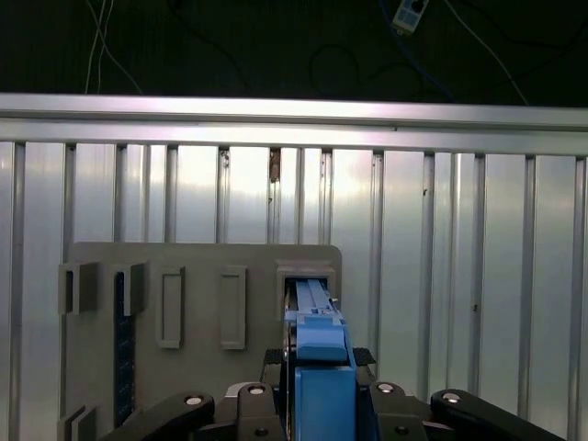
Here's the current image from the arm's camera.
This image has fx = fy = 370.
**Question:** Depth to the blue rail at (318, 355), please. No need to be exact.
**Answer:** 12 cm, roughly.

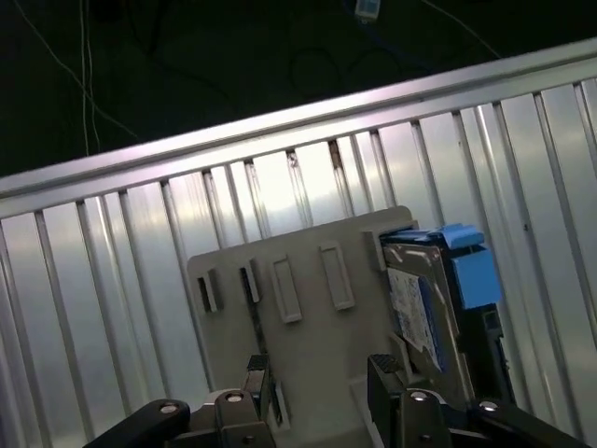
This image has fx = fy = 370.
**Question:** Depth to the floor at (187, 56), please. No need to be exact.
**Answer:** 118 cm, roughly.

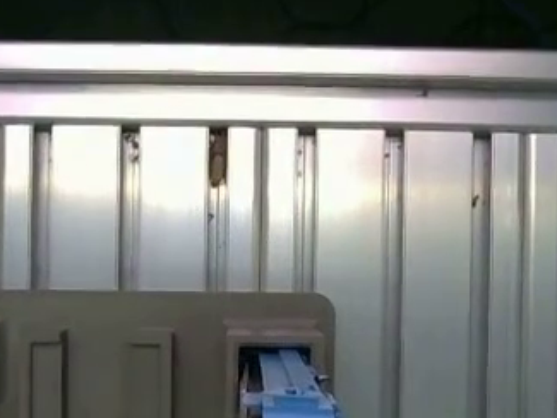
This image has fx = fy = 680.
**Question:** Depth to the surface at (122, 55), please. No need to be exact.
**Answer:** 31 cm, roughly.

